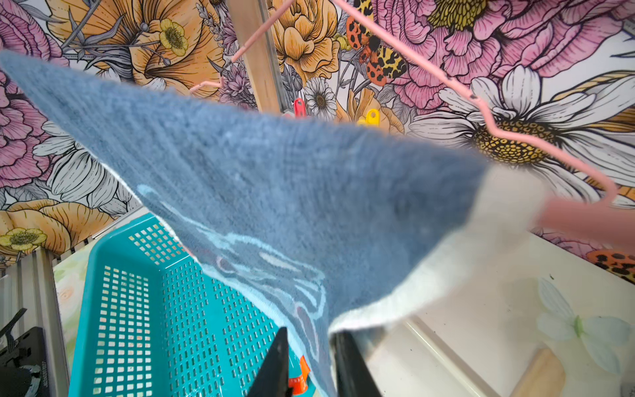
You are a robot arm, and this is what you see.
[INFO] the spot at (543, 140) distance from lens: 0.33 metres
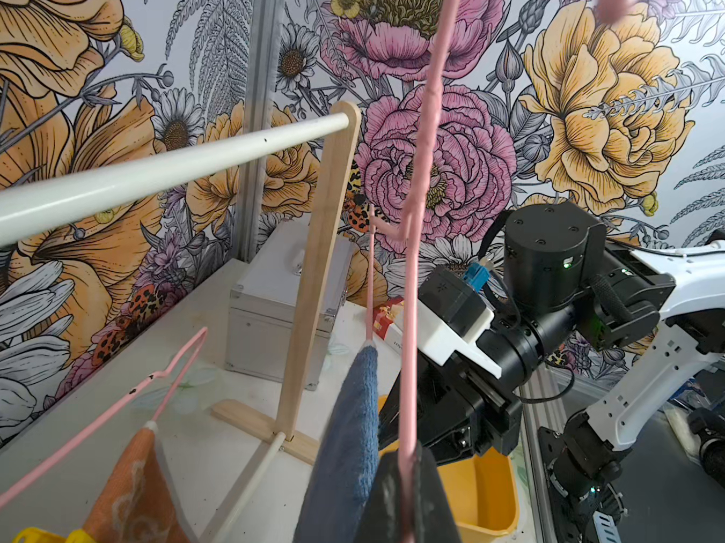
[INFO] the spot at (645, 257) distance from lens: 0.33 metres
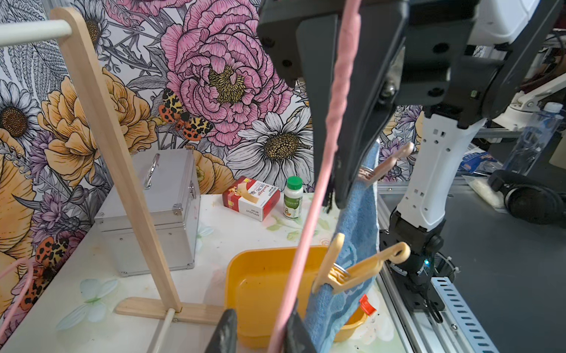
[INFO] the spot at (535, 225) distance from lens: 0.71 metres
